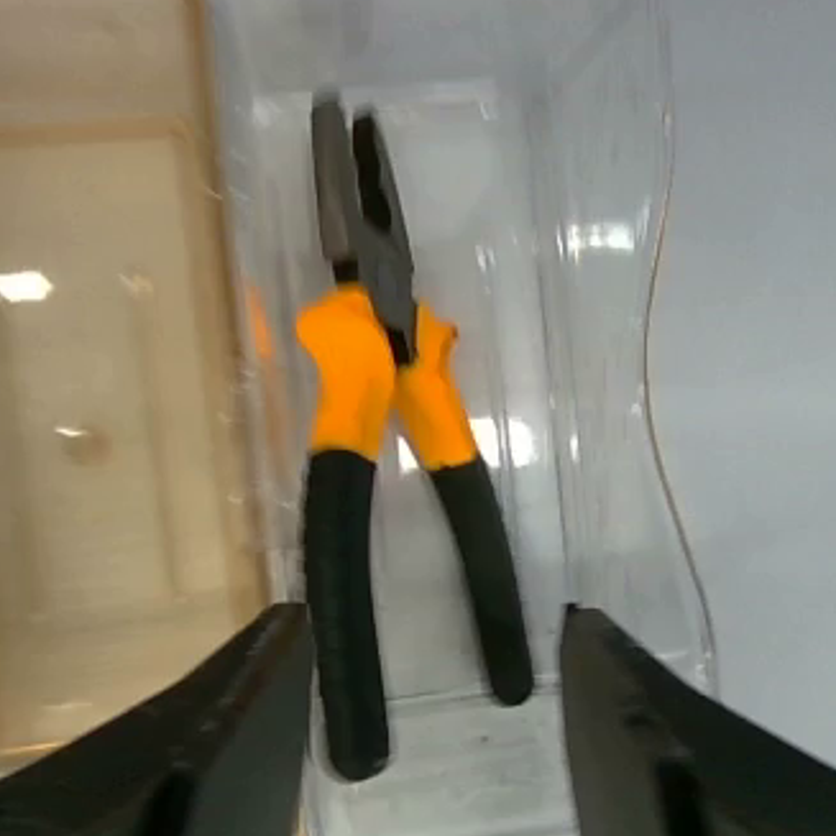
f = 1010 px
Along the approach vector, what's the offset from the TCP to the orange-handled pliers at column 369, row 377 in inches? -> around 2.3 in
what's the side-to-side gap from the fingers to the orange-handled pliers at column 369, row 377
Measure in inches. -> left: 0.5 in
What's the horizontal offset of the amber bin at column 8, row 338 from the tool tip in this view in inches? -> left: 3.7 in
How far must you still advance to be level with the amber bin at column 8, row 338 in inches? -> around 3.5 in
